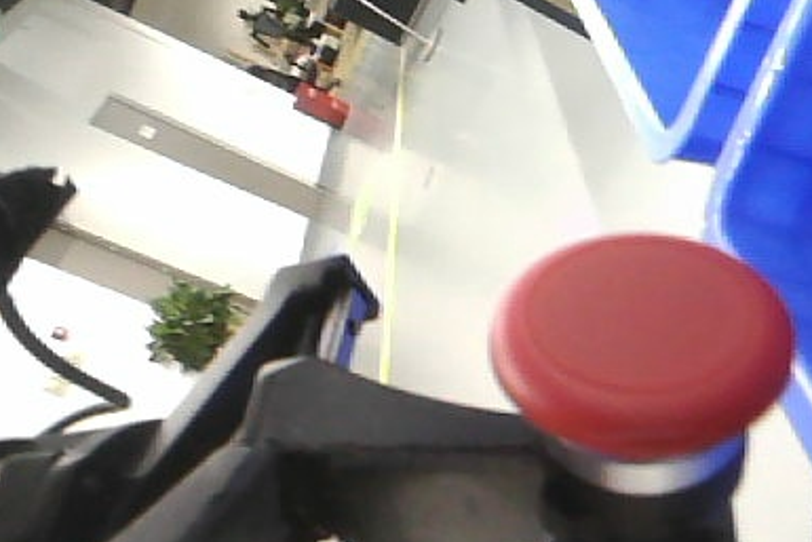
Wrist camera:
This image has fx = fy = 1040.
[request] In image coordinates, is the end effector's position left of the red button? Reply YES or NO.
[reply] YES.
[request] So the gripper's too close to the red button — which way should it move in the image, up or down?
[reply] Down.
